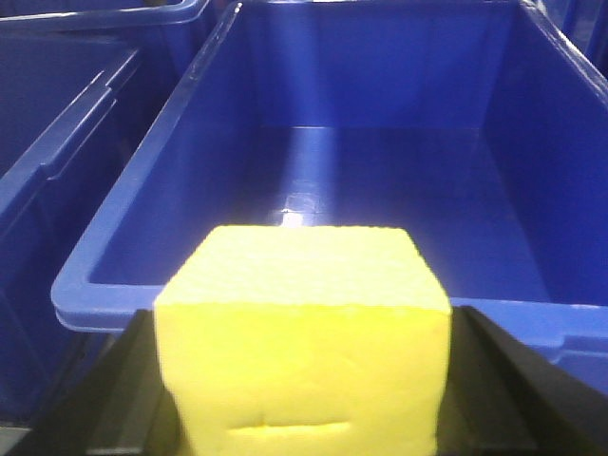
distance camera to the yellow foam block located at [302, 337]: 0.076 m.
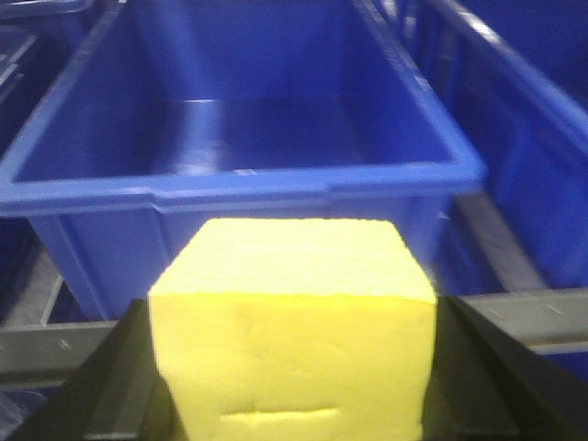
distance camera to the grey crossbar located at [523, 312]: 0.405 m.
